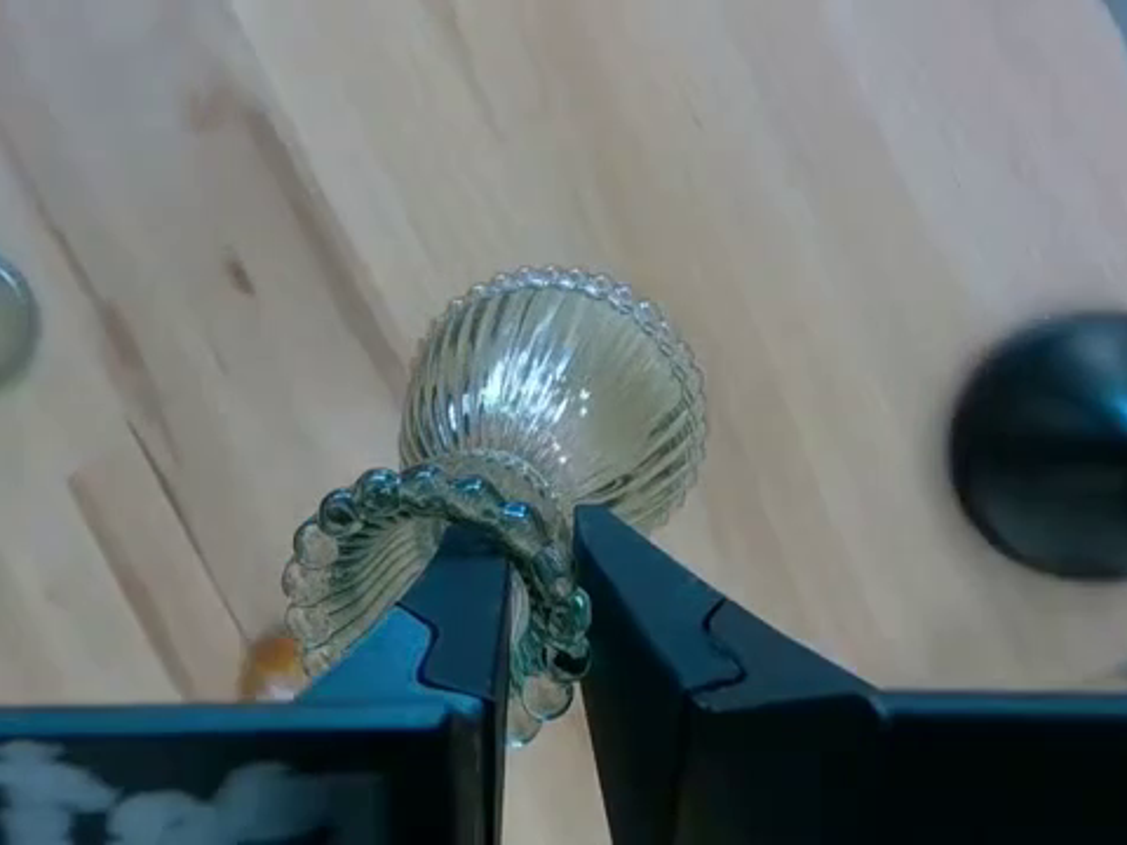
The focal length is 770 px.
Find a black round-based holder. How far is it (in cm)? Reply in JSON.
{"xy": [1090, 447], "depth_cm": 17.6}
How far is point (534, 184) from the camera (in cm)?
20.2
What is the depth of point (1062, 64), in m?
0.19
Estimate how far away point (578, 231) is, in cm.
20.2
